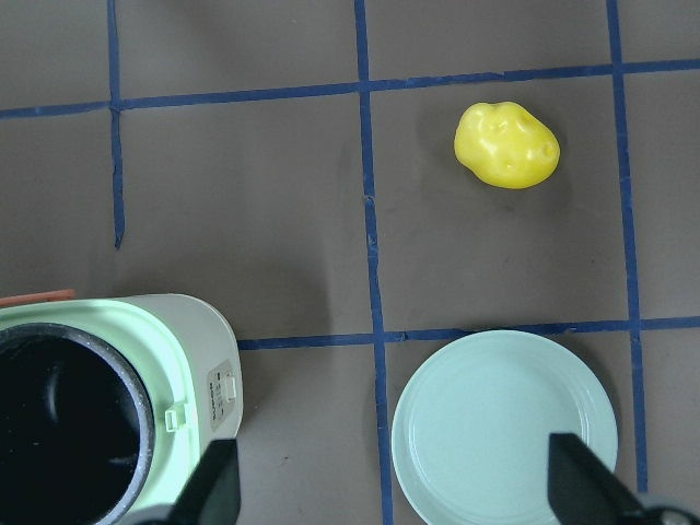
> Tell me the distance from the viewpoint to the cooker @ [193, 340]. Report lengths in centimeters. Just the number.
35.4
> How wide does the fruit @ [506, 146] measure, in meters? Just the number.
0.094
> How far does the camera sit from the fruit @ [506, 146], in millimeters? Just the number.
428
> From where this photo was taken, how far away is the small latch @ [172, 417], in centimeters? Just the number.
30.8
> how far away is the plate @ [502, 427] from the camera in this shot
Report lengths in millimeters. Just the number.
467
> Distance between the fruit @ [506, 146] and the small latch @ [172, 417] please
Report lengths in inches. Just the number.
13.0
